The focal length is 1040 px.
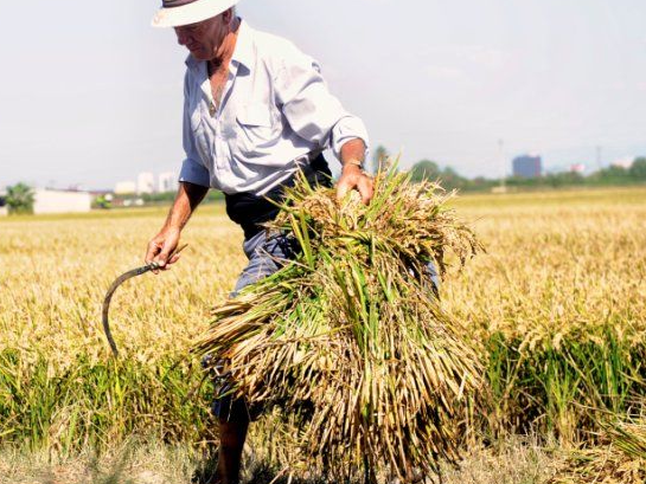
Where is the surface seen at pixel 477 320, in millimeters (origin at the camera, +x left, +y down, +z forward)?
(-864, 440, 6028)

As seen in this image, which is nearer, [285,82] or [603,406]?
[285,82]

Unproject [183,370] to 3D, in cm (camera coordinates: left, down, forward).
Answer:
(75, 69, 555)

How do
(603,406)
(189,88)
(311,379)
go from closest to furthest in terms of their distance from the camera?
(311,379) < (189,88) < (603,406)

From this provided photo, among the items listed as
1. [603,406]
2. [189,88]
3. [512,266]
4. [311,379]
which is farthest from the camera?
[512,266]

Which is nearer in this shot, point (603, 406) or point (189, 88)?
point (189, 88)

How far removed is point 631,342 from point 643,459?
1183 millimetres

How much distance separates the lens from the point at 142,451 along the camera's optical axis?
536 cm

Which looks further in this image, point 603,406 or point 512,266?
point 512,266

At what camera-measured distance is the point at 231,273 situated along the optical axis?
9797mm

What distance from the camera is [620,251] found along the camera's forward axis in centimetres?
1449

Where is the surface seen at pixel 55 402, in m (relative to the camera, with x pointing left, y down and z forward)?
(1.44, 0.87, 5.49)

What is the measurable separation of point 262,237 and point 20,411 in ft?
6.43

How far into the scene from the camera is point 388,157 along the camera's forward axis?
442 centimetres

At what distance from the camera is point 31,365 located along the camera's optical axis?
5.53m

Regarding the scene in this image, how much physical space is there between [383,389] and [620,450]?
4.95 feet

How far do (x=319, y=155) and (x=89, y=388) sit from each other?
1913 millimetres

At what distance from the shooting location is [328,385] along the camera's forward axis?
3.98 metres

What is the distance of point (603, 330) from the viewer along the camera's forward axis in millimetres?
5881

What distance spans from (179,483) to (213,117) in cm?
171

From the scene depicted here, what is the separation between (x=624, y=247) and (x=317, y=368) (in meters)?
12.5

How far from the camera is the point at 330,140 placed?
14.8 feet

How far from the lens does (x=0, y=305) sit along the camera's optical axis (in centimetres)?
707
